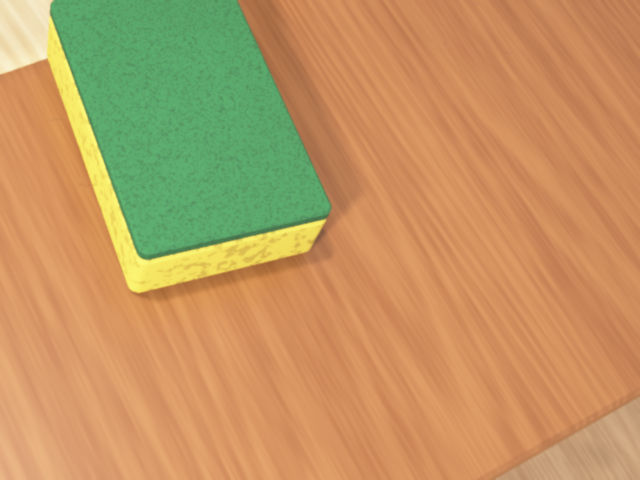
the sponge at (183, 137) depth from viewpoint:
35.1 cm.
the surface at (533, 218) z-depth:
41.8 cm.
straight-line distance the sponge at (183, 137) to the surface at (135, 306):
6.2 cm.
the surface at (542, 287) z-depth:
40.1 cm.
